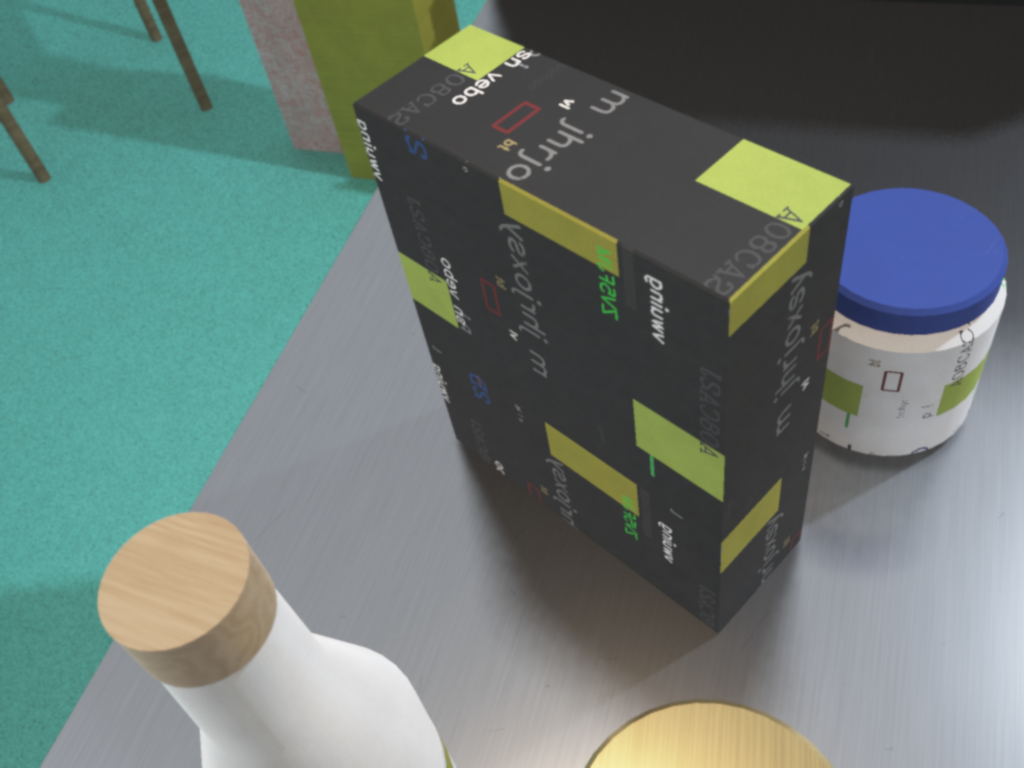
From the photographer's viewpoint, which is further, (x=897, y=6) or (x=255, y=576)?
(x=897, y=6)

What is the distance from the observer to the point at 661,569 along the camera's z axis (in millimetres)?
414

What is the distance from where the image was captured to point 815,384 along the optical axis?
0.347 m

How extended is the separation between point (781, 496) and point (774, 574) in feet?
0.196

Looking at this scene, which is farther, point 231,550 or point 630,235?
point 630,235

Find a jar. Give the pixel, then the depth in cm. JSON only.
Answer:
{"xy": [910, 321], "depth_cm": 38.8}

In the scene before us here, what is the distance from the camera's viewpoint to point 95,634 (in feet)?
4.669

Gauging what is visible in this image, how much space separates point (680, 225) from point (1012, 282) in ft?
1.012

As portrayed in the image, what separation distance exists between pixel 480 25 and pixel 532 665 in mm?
503

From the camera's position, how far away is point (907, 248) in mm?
406

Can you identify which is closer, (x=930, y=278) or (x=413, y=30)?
(x=930, y=278)

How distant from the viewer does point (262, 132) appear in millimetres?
2161

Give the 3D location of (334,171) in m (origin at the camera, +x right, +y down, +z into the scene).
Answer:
(-0.361, -0.432, 2.036)

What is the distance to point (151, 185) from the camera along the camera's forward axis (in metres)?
2.095

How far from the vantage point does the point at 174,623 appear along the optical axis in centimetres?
18.7

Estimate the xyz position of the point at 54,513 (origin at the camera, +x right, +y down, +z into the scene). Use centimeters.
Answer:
(-71.9, 20.4, 157.4)

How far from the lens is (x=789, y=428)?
0.350 m

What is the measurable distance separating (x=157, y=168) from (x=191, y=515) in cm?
210.4
